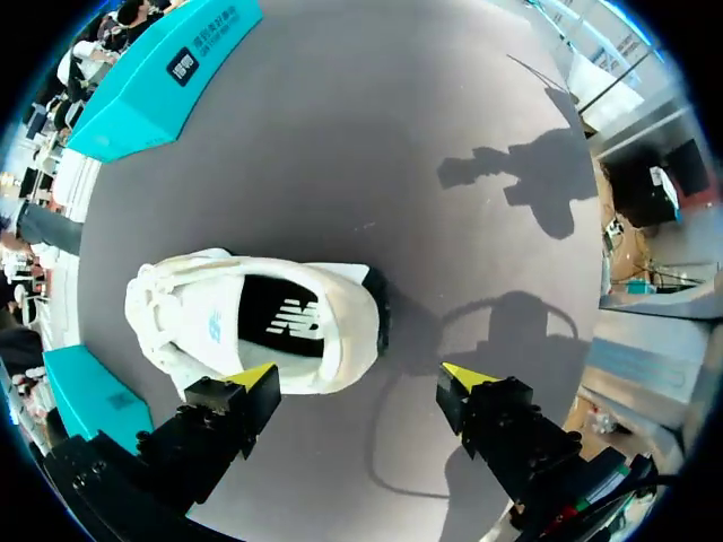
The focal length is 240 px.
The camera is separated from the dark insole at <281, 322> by 17.9 centimetres.
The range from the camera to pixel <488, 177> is 21.9 centimetres.
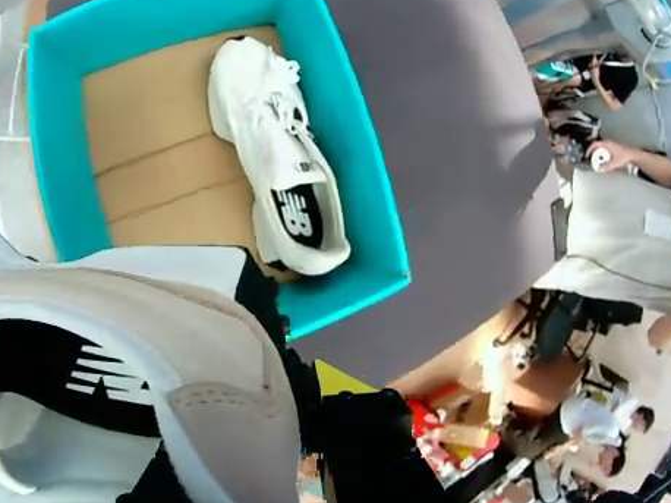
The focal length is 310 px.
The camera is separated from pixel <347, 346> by 45.1 centimetres.
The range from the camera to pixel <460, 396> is 145.9 centimetres.
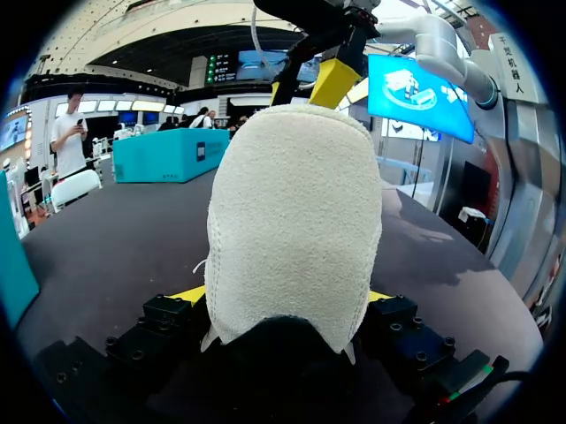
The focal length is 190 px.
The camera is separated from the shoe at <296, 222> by 5.4 centimetres.
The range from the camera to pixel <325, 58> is 9.6 centimetres.
